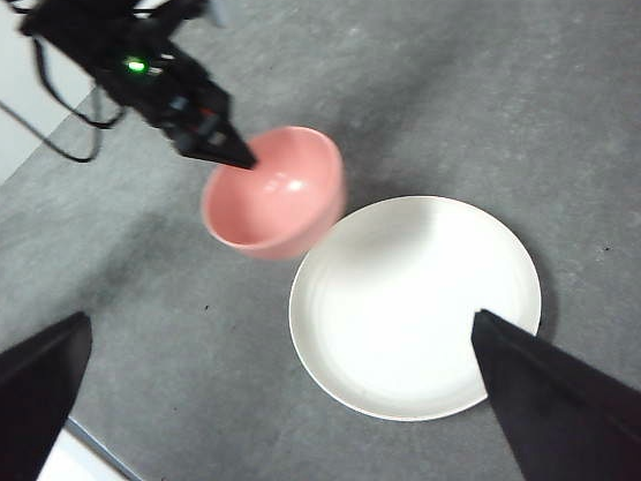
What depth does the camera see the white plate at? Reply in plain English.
The depth is 43.7 centimeters.
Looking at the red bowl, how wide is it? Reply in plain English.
Best guess: 12.8 centimeters.
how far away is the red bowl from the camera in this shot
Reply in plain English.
Somewhere near 49.7 centimeters.
